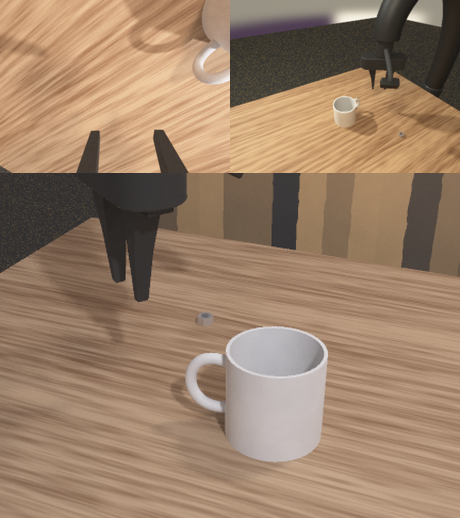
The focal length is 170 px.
Estimate depth: point (142, 168). [cm] Reply in plain English. 31.8 cm, roughly.
Depth to point (135, 104), please. [cm] Reply in plain English. About 24.3 cm from the camera.
What distance separates point (32, 163) from the camera, in cm? Reply in plain English. It's 31.0 cm away.
